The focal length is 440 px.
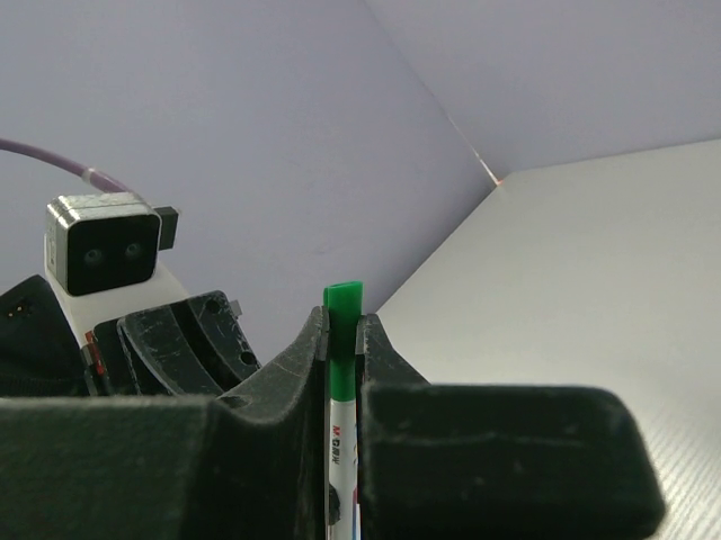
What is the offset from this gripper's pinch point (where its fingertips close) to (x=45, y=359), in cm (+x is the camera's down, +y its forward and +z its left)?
(3.2, 8.3, 16.8)

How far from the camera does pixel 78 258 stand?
19.4 cm

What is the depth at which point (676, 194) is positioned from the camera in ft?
1.706

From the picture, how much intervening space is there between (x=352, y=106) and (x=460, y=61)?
0.687 ft

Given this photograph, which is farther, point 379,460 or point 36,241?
point 36,241

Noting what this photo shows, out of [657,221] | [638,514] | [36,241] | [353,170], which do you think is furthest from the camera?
[353,170]

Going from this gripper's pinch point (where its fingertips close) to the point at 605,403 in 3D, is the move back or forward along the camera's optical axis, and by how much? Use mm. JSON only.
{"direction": "back", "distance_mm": 113}

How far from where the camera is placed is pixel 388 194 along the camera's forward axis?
876 mm

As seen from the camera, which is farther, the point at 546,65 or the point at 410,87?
the point at 410,87

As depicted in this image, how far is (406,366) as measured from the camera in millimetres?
95

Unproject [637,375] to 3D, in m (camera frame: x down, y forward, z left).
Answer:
(0.093, 0.377, -0.230)

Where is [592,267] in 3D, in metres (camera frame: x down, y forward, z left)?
(0.000, 0.521, -0.264)

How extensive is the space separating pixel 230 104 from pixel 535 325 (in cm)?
59.9

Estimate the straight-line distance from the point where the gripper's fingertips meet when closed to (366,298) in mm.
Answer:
728

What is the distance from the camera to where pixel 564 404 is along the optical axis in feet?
0.111

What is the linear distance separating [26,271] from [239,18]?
0.520 meters

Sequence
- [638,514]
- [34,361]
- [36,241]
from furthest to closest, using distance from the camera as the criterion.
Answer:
[36,241] → [34,361] → [638,514]

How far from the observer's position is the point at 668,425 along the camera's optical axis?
33.0 centimetres

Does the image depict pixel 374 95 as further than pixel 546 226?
Yes

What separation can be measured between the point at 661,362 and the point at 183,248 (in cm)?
67.8

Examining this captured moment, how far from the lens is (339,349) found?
0.351 ft

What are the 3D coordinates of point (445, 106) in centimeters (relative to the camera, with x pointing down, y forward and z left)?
(-32.6, 89.6, -15.5)

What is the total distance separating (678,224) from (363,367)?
0.518m

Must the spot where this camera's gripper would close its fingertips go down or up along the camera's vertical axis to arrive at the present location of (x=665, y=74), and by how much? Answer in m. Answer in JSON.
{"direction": "up", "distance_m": 0.254}

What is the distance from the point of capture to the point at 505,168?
90.8 centimetres

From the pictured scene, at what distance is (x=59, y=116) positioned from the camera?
0.654 m

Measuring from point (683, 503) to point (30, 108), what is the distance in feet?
2.867
